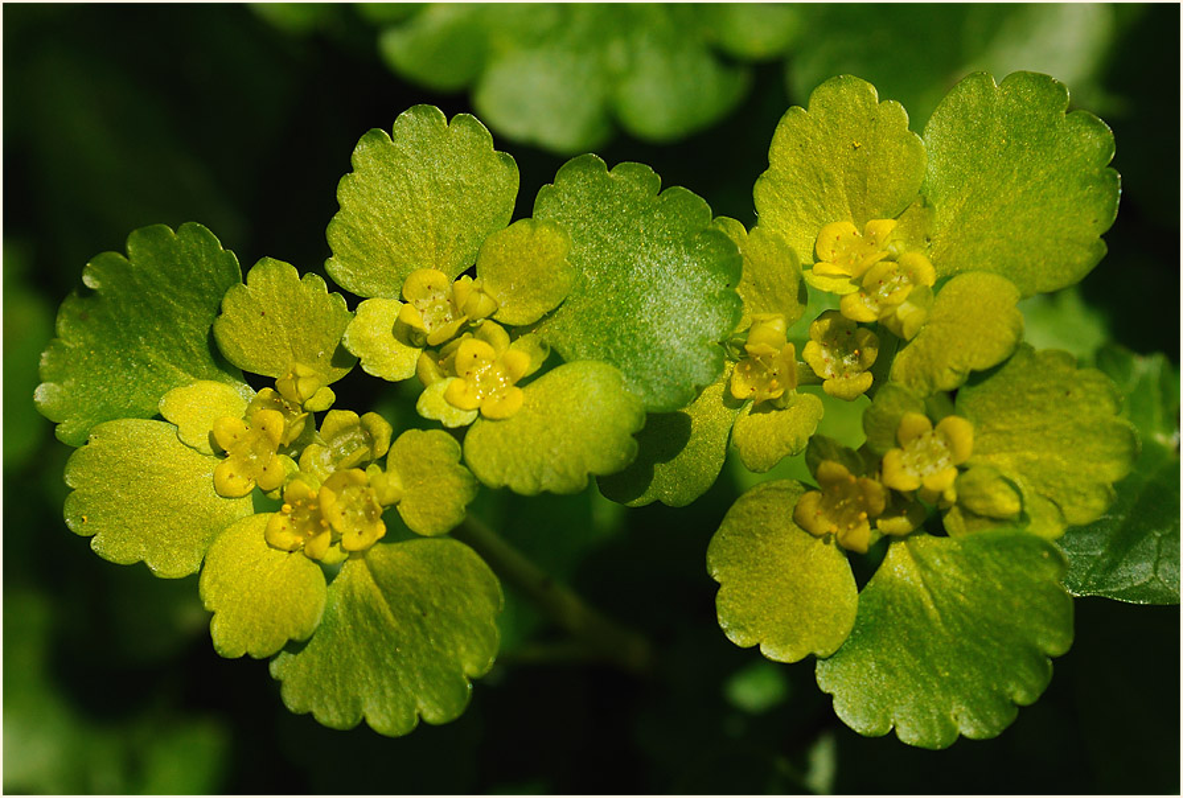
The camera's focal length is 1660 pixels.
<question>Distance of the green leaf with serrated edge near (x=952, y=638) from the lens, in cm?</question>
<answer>10 cm, roughly.</answer>
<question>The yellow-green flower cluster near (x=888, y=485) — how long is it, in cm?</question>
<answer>1 cm end to end.</answer>
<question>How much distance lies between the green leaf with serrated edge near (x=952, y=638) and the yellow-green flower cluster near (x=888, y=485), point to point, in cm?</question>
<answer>Close to 1 cm.</answer>
